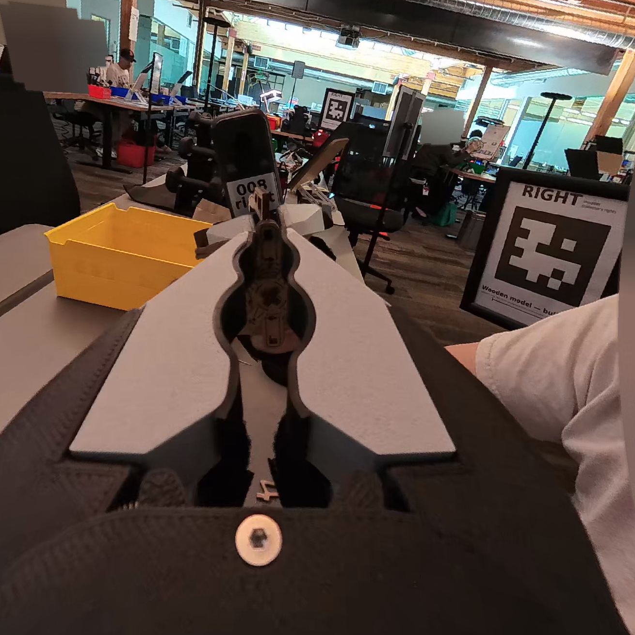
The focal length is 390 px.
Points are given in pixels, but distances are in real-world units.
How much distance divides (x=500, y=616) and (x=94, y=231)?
72.9cm

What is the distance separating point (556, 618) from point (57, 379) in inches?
3.33

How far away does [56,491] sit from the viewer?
59mm

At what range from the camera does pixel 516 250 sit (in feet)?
2.660

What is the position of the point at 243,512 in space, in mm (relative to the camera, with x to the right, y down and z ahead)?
(-11, 26, 56)

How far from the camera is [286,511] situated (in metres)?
0.057

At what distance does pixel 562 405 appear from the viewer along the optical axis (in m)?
0.424

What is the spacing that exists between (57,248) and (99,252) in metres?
0.061

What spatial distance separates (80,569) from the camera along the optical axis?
49 mm

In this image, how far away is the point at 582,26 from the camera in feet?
16.296

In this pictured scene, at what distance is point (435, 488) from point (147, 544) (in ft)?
0.137

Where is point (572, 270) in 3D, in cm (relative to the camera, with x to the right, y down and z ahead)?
(44.6, -9.5, 75.8)

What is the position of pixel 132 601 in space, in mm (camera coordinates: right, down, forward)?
(-22, 32, 47)

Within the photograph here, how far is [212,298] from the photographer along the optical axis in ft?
0.314

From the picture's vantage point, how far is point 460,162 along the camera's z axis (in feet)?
15.228

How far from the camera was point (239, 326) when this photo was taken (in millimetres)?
108
